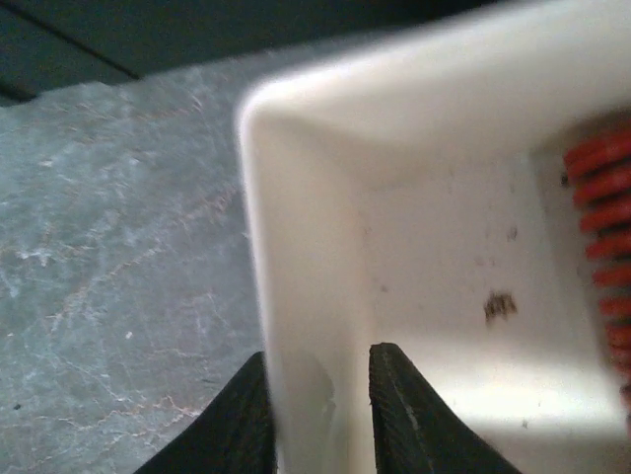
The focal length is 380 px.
How much more must the gripper move forward for its fingers to be level with the large red spring seen at (598, 163)? A rough figure will do. 4 cm.
With depth held fixed, what translation aligns the gripper with the large red spring seen at (598, 163)? A rough figure will do. 8 cm to the right and 4 cm up.
